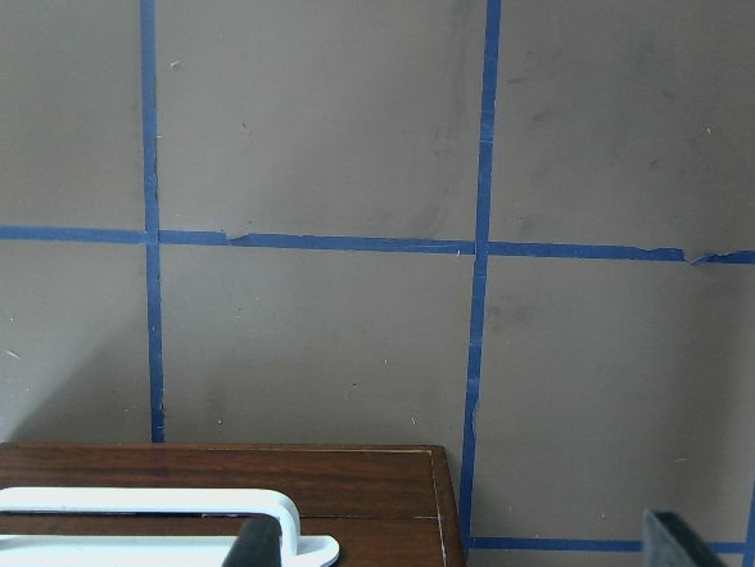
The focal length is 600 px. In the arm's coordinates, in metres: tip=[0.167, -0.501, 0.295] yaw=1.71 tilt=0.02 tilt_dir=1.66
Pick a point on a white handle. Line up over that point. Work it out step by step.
White handle: pixel (21, 552)
Going straight down, the gripper lands at: (424, 346)
Offset right in the picture ≈ -0.213 m
Offset up in the picture ≈ -0.074 m
Picture right, in the arm's axes = (cos(yaw), sin(yaw)) = (cos(1.71), sin(1.71)) = (-0.139, 0.990)
Picture up, in the arm's axes = (-sin(yaw), cos(yaw)) = (-0.990, -0.139)
Move = offset right · picture right + offset up · picture up = -0.213 · (-0.139, 0.990) + (-0.074) · (-0.990, -0.139) = (0.103, -0.201) m
New position = tip + move = (0.167, -0.501) + (0.103, -0.201) = (0.270, -0.702) m
Length of the move = √(0.103² + (-0.201)²) = 0.226 m
Lined up to begin with (within 0.02 m)? 0.226 ≥ 0.02, so no
